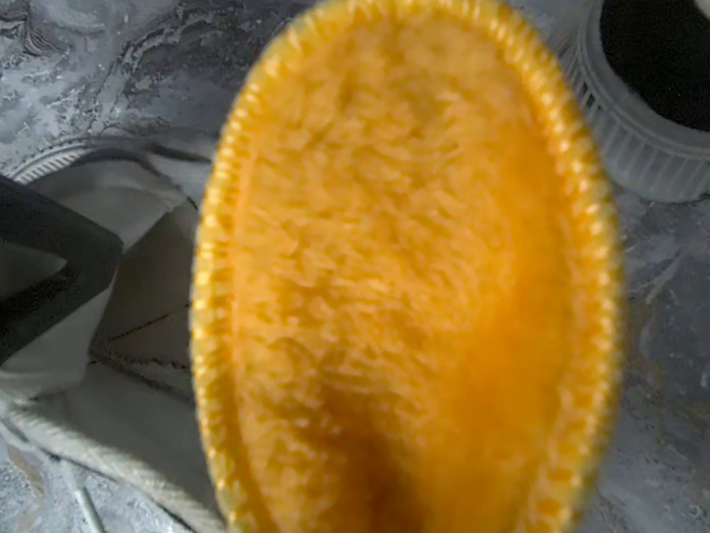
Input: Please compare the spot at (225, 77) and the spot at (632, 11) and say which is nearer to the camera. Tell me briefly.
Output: The spot at (632, 11), it seems.
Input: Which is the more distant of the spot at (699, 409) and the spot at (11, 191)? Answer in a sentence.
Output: The more distant is the spot at (699, 409).
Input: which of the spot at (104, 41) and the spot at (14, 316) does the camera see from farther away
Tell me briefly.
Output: Probably the spot at (104, 41).
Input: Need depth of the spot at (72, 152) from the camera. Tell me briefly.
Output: 0.274 metres from the camera.
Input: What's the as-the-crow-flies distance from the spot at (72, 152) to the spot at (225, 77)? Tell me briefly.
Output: Straight line: 0.083 metres.
